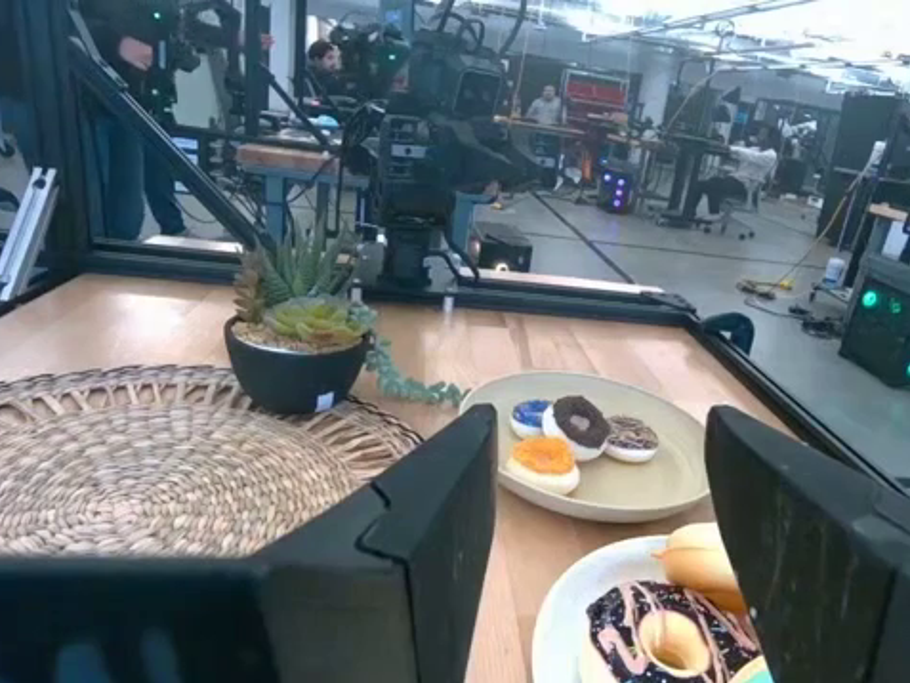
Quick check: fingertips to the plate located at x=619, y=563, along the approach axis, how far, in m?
0.179

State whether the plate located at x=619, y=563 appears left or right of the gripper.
right

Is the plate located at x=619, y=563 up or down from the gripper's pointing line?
down

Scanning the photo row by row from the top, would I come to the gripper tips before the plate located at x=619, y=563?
yes

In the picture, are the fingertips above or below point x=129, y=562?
above

